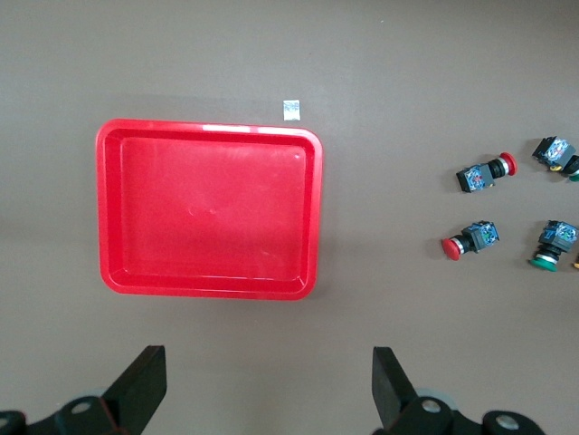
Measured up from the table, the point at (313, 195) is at 0.031 meters.
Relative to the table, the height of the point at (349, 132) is 0.000 meters.
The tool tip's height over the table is 0.405 meters.
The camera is 0.555 meters above the table.
